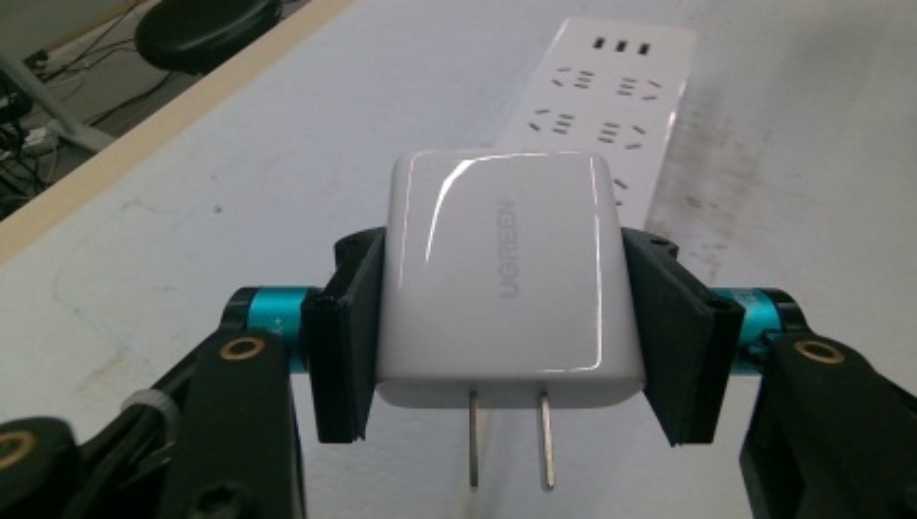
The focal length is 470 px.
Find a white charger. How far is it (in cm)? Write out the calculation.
Position in the image: (507, 325)
Edge pixels: (381, 320), (634, 320)
Span in pixels = 634 - 381 = 253 px
Actual span: about 4.8 cm
Distance = focal length * actual span / span in pixels = 470 * 4.8 / 253 = 8.9 cm
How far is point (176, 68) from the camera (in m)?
0.941
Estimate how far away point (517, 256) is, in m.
0.093
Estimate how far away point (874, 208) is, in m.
0.240
